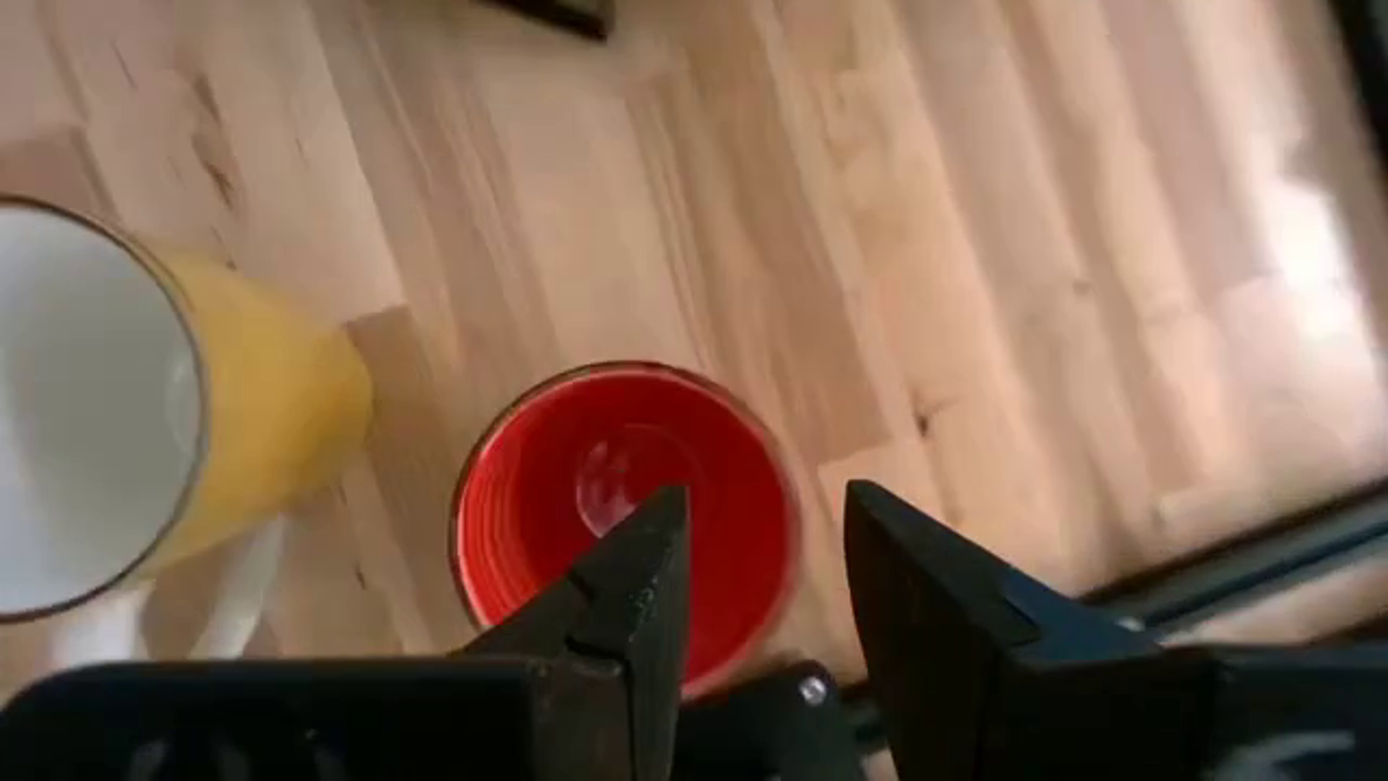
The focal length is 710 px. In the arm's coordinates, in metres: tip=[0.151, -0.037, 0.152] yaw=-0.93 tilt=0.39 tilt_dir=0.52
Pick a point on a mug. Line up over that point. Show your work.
Mug: pixel (185, 398)
Where the gripper would land: (713, 449)
Error right in the picture ≈ -0.123 m
Error up in the picture ≈ 0.017 m
Picture right, in the arm's axes = (cos(yaw), sin(yaw)) = (cos(-0.93), sin(-0.93)) = (0.598, -0.802)
Picture up, in the arm's axes = (-sin(yaw), cos(yaw)) = (0.802, 0.598)
Move = error right × picture right + error up × picture up = -0.123 × (0.598, -0.802) + 0.017 × (0.802, 0.598) = (-0.060, 0.109) m
Target = tip + move = (0.151, -0.037) + (-0.060, 0.109) = (0.091, 0.072) m
Length of the move = √((-0.060)² + 0.109²) = 0.124 m
Lined up to begin with (within 0.02 m)? 0.124 ≥ 0.02, so no
